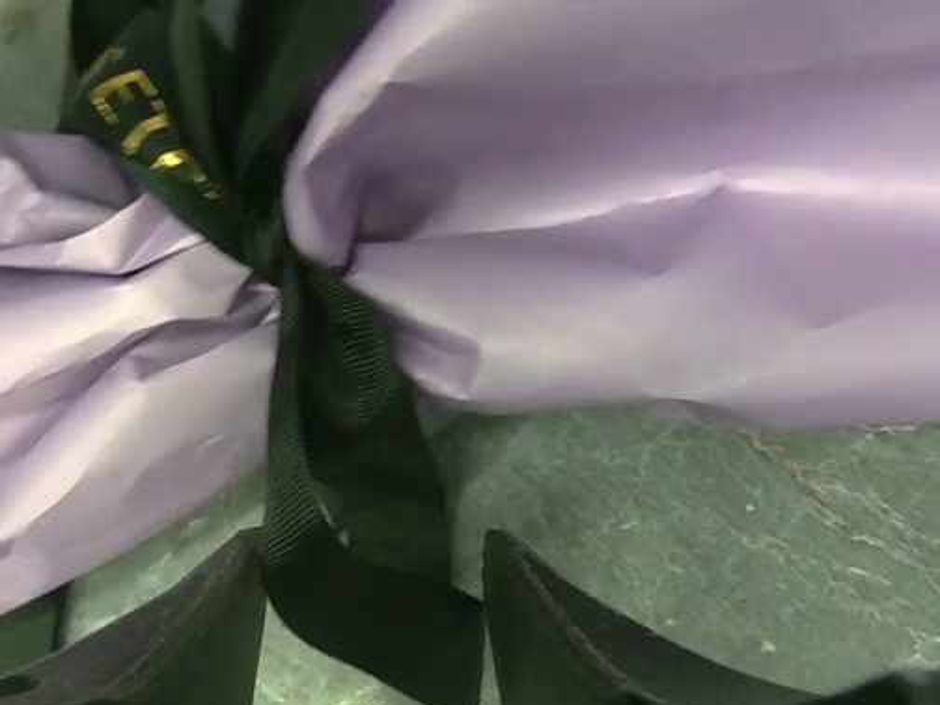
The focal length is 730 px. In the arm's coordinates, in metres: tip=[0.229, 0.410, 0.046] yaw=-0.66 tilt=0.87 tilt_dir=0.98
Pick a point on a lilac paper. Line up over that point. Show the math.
Lilac paper: at (700, 209)
Going straight down, the gripper lands at: (375, 551)
Gap right in the image: about 0.057 m
Gap up in the image: about 0.061 m
Image right, in the arm's axes = (cos(yaw), sin(yaw)) = (cos(-0.66), sin(-0.66)) = (0.790, -0.613)
Image up, in the arm's axes = (-sin(yaw), cos(yaw)) = (0.613, 0.790)
Move = gap right * image right + gap up * image up = 0.057 * (0.790, -0.613) + 0.061 * (0.613, 0.790) = (0.082, 0.013) m
New position = tip + move = (0.229, 0.410) + (0.082, 0.013) = (0.311, 0.423) m
Length of the move = sqrt(0.082^2 + 0.013^2) = 0.083 m
Lined up already (within 0.02 m)? 0.083 >= 0.02, so no
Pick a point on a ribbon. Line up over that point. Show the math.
Ribbon: at (194, 112)
Going straight down, the gripper lands at: (375, 551)
Gap right in the image: about -0.026 m
Gap up in the image: about 0.074 m
Image right, in the arm's axes = (cos(yaw), sin(yaw)) = (cos(-0.66), sin(-0.66)) = (0.790, -0.613)
Image up, in the arm's axes = (-sin(yaw), cos(yaw)) = (0.613, 0.790)
Move = gap right * image right + gap up * image up = -0.026 * (0.790, -0.613) + 0.074 * (0.613, 0.790) = (0.025, 0.074) m
New position = tip + move = (0.229, 0.410) + (0.025, 0.074) = (0.254, 0.484) m
Length of the move = sqrt(0.025^2 + 0.074^2) = 0.078 m
Lined up already (within 0.02 m)? 0.078 >= 0.02, so no
